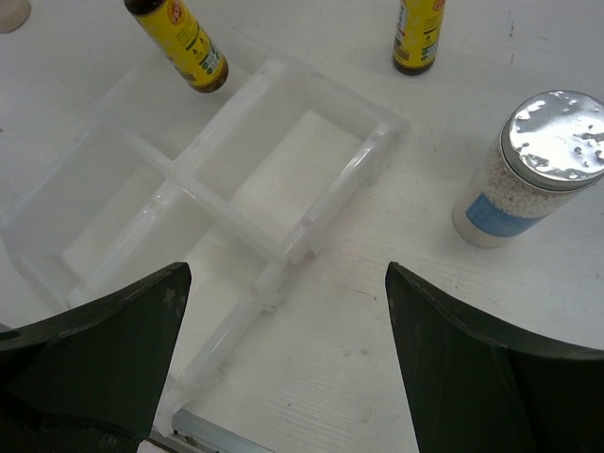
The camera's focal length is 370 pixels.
Does the silver-lidded jar lie closer than 20 cm to the tips of the claw? Answer yes or no. -> yes
So is the yellow-capped bottle near <166, 19> left of the fingers, or right of them? -> left
Is the gripper going to be short of the yellow-capped bottle near <166, 19> even after moving 18 cm in the direction it points? Answer yes or no. -> yes
